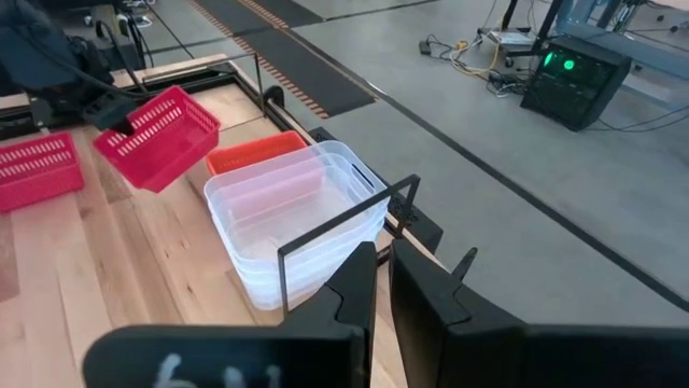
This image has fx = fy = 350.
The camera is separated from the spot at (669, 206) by 198 cm.
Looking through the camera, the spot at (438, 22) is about 387 cm away.
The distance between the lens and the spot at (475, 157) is 217 cm.
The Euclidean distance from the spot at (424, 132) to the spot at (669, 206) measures 146 cm.
